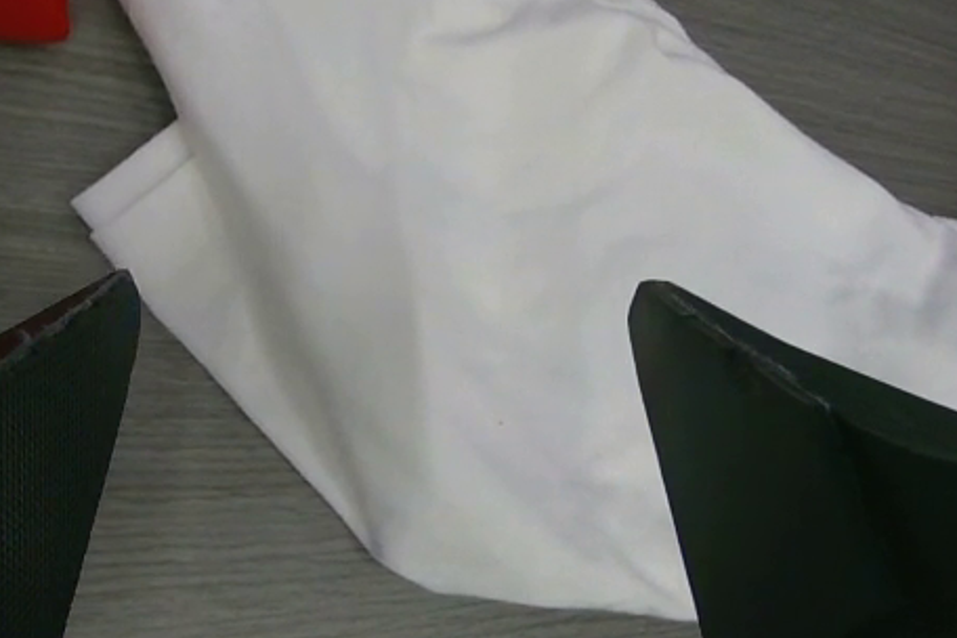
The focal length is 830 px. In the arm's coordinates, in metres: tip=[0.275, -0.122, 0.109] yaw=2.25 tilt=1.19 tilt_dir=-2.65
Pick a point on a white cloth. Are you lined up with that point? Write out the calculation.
White cloth: pixel (439, 154)
Going straight down, the gripper lands at: (258, 344)
Offset right in the image ≈ 0.053 m
Offset up in the image ≈ 0.060 m
Image right, in the arm's axes = (cos(yaw), sin(yaw)) = (cos(2.25), sin(2.25)) = (-0.628, 0.778)
Image up, in the arm's axes = (-sin(yaw), cos(yaw)) = (-0.778, -0.628)
Move = offset right × image right + offset up × image up = 0.053 × (-0.628, 0.778) + 0.060 × (-0.778, -0.628) = (-0.080, 0.004) m
New position = tip + move = (0.275, -0.122) + (-0.080, 0.004) = (0.195, -0.118) m
Distance to move = √((-0.080)² + 0.004²) = 0.080 m
Lined up (within 0.02 m)? 0.080 ≥ 0.02, so no
